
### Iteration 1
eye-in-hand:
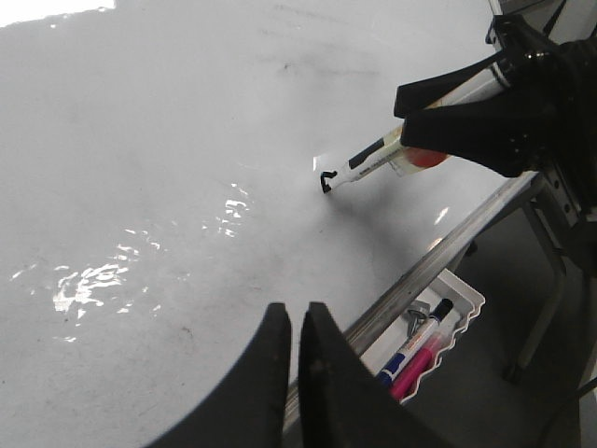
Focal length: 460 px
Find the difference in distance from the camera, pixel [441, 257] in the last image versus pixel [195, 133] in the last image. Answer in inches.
Approximately 5.8 inches.
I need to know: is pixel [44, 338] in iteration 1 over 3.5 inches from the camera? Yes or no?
Yes.

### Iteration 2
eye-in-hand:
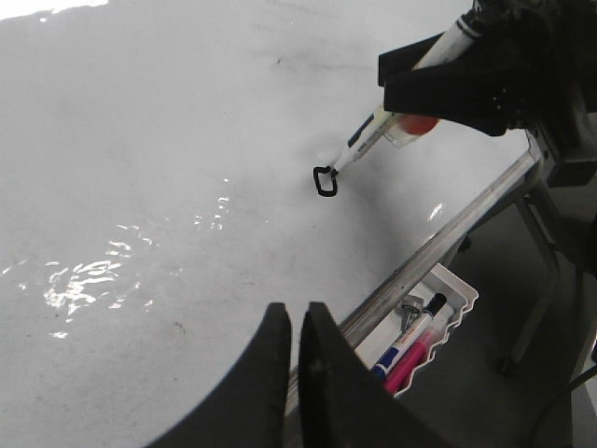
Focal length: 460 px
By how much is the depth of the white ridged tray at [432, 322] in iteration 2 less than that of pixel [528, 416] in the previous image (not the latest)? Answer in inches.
27.8 inches.
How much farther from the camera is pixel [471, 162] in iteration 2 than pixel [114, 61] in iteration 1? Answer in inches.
9.4 inches.
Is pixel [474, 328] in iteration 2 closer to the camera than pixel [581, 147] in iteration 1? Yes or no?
No.
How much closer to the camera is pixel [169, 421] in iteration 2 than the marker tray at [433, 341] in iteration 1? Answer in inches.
11.8 inches.
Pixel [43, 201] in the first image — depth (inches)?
Approximately 7.8 inches.
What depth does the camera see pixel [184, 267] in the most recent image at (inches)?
Approximately 9.4 inches.
